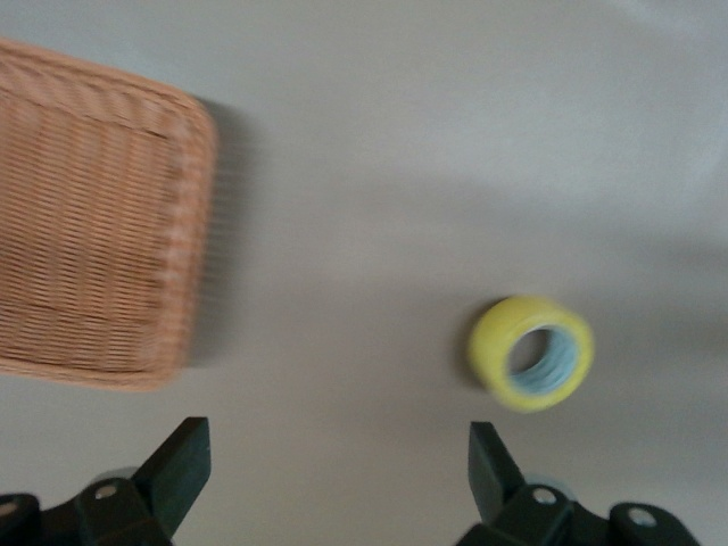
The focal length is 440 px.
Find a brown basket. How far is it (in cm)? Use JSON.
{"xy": [107, 148], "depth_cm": 36.4}
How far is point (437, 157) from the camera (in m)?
0.417
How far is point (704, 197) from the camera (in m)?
0.475
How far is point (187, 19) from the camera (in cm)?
35.3
